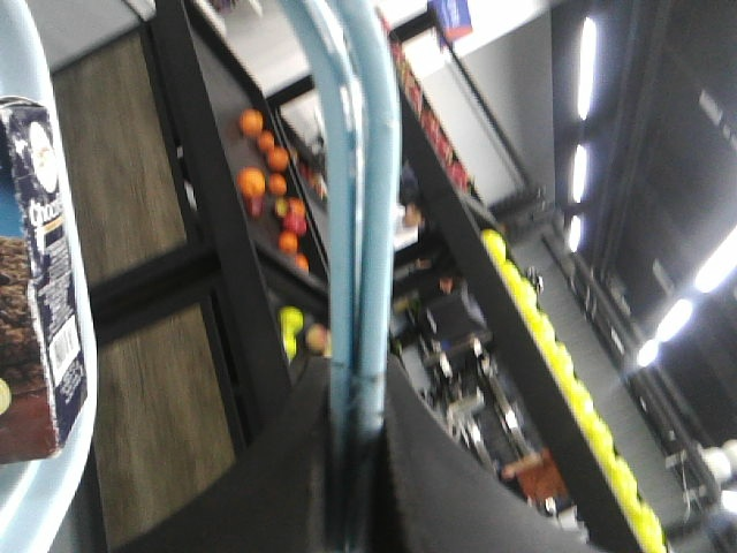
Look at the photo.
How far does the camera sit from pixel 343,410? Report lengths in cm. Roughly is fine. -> Roughly 9 cm
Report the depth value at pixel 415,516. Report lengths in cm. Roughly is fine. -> Roughly 6 cm
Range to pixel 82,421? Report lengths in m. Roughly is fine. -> Roughly 0.24 m
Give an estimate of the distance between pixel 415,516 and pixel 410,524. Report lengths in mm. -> Roughly 2 mm
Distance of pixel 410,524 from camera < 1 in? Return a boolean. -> False
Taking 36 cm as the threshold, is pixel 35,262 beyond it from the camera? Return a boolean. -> False
